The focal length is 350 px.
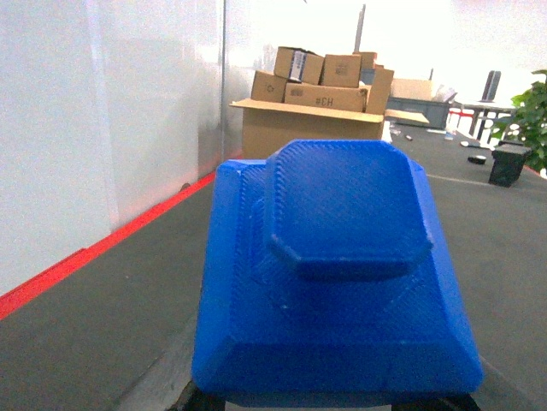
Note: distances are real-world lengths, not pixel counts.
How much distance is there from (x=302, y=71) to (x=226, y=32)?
0.278 meters

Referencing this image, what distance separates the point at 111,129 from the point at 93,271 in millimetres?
297

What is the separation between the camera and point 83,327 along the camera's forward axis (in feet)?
1.601

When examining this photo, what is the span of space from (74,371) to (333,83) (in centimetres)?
103.0

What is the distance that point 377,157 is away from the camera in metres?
0.067

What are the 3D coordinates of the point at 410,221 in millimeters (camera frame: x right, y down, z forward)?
(22, 1, 60)

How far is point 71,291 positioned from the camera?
0.559m

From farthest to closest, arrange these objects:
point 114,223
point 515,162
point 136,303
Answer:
point 515,162 → point 114,223 → point 136,303

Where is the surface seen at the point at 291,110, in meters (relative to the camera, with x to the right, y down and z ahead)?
(0.028, -0.308, 1.034)

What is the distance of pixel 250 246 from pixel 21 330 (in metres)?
0.562

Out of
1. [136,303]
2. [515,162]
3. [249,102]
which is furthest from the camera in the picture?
[515,162]

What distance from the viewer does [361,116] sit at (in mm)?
1002

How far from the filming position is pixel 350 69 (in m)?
1.102

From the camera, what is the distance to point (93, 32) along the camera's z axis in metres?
0.635

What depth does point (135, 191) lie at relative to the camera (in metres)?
0.830

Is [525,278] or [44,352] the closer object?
[44,352]

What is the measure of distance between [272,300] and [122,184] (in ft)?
2.659

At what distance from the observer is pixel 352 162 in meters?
0.066

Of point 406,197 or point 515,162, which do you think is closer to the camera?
point 406,197

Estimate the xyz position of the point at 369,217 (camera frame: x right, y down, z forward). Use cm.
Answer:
(1.5, 0.1, 6.0)

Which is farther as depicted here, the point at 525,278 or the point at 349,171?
the point at 525,278

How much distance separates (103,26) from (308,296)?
0.781m

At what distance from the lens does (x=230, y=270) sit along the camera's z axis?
0.208 feet
